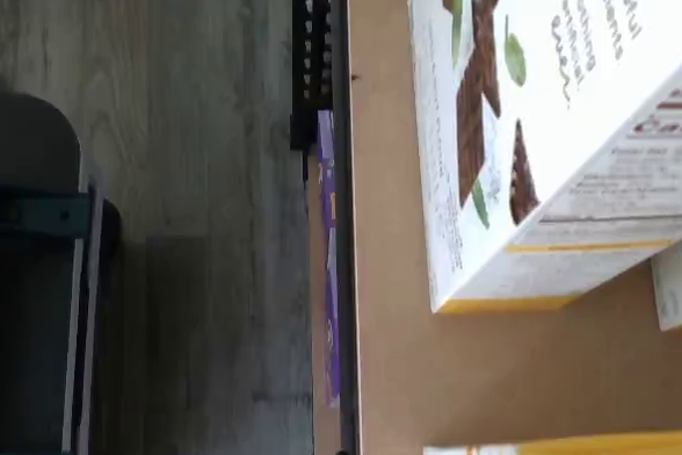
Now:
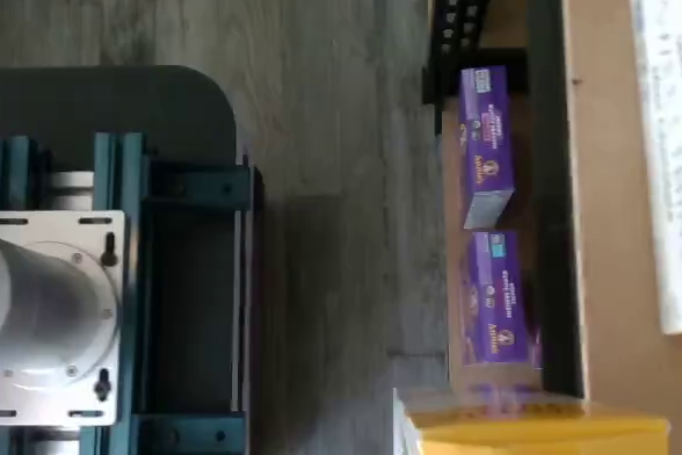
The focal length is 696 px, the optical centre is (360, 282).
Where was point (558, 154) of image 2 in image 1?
[344, 148]
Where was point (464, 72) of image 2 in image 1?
[320, 113]
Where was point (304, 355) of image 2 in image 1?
[163, 401]
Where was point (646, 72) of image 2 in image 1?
[415, 65]
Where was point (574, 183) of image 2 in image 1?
[352, 171]
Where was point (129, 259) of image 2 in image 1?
out of view
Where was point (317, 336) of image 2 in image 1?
[178, 380]
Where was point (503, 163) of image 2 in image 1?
hidden
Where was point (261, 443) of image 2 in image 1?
out of view
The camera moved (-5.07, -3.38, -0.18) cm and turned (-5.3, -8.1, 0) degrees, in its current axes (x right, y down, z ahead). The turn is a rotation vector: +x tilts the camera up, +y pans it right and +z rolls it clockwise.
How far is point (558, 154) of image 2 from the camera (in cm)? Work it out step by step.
In image 1: (344, 148)
Lens distortion: small
With the camera's turn undone = (344, 148) rotated by (5.3, 8.1, 0) degrees = (444, 79)
Disparity in x = 444 - 558 = -114 px
Pixels from centre = 444 - 360 = 84 px
Depth = (focal length · move right - pixels from centre · move ahead) / disparity = (696 · (-5.07) - 84 · (-0.18)) / (-114) = (-3528.72 - (-15.12)) / (-114) = -3513.6 / (-114) = 30.8 cm
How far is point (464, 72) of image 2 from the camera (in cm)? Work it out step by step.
In image 1: (320, 113)
Lens distortion: small
With the camera's turn undone = (320, 113) rotated by (5.3, 8.1, 0) degrees = (419, 43)
Disparity in x = 419 - 464 = -45 px
Pixels from centre = 419 - 360 = 59 px
Depth = (focal length · move right - pixels from centre · move ahead) / disparity = (696 · (-5.07) - 59 · (-0.18)) / (-45) = (-3528.72 - (-10.62)) / (-45) = -3518.1 / (-45) = 78.2 cm
